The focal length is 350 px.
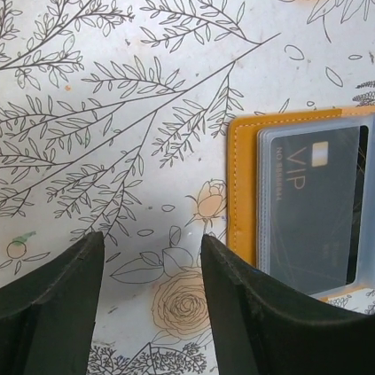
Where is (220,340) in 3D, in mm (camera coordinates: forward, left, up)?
(108, -10, -48)

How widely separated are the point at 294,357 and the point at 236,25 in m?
0.135

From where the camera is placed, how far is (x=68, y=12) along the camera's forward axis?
129 mm

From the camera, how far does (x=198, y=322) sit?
0.601 ft

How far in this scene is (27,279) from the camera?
0.088 meters

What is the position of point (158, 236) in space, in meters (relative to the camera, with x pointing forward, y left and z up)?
(0.163, 0.014, -0.023)

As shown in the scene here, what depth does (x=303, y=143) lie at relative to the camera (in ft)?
0.535

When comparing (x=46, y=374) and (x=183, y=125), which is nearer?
(x=46, y=374)

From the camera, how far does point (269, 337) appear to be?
6.4cm

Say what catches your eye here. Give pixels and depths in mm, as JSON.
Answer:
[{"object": "holder", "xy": [242, 189], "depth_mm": 166}, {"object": "black credit card", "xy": [313, 208], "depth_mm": 174}]

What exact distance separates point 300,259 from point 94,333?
0.110 m

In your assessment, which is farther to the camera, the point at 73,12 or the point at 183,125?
the point at 183,125

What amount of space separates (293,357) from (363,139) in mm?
146

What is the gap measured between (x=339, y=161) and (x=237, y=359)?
11.8cm

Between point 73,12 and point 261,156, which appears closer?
point 73,12

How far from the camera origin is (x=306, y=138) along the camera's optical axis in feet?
0.535

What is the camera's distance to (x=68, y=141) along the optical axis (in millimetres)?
140

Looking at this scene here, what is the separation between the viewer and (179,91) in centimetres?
15.0
